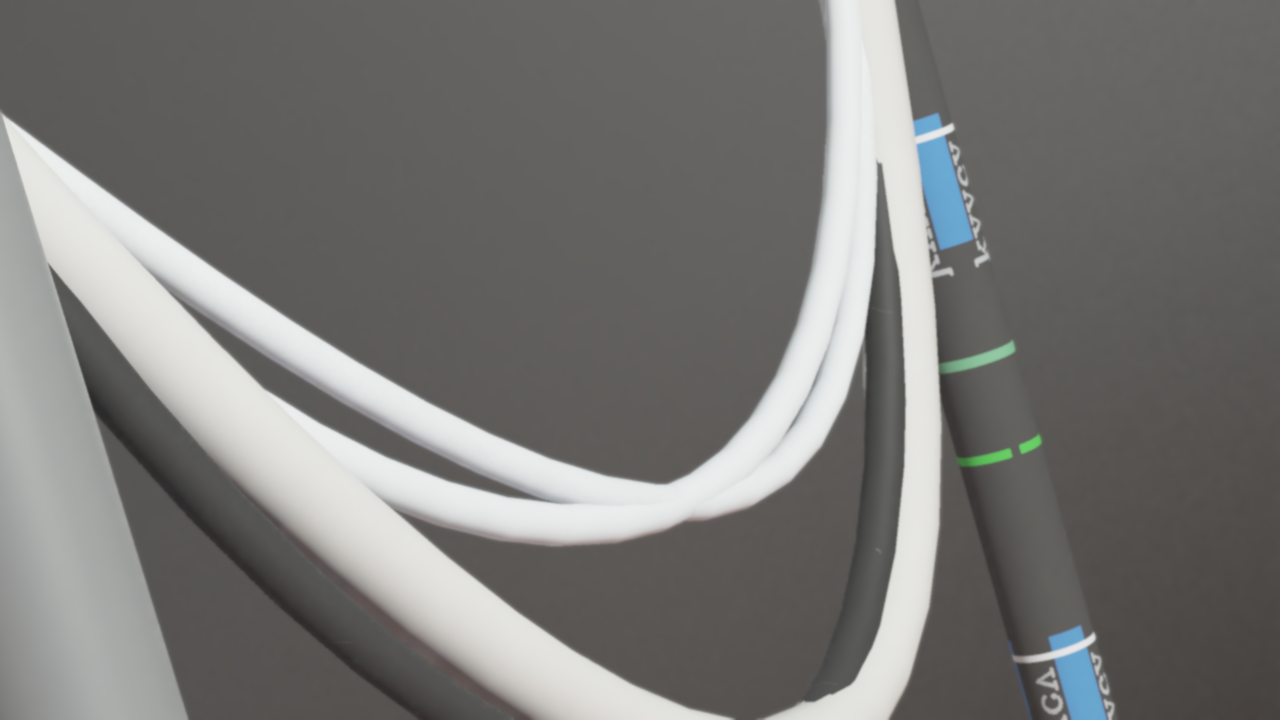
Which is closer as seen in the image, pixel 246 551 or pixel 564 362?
pixel 246 551

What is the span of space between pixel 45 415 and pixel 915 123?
0.958 feet

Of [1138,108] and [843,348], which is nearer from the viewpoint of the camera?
[843,348]

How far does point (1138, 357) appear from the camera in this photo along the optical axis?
1.177 m

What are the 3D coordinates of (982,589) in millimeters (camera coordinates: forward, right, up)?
(1184, 101, -68)

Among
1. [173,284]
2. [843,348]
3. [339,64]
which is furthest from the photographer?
[339,64]

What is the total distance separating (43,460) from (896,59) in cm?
28.7

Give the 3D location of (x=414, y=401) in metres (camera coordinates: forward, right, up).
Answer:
(0.557, -0.031, -0.006)

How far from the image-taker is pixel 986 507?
0.739 m

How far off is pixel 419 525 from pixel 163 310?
2.228 ft

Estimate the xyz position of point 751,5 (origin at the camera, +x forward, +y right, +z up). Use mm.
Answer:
(1162, 32, 102)

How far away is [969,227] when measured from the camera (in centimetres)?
73.2

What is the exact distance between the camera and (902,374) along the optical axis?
0.703m

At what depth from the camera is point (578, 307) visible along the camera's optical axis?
3.843ft

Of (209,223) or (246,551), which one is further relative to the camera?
(209,223)

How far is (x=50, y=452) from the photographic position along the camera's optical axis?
46.5cm

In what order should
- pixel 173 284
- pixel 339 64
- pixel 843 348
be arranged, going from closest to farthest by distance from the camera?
pixel 173 284 < pixel 843 348 < pixel 339 64

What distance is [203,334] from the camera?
0.509 m

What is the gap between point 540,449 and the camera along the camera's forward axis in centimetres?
117.6

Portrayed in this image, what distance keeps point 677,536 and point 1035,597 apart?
44.6cm

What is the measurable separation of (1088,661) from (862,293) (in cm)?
9.2

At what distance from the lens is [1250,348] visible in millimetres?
1177

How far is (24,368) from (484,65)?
2.309 ft
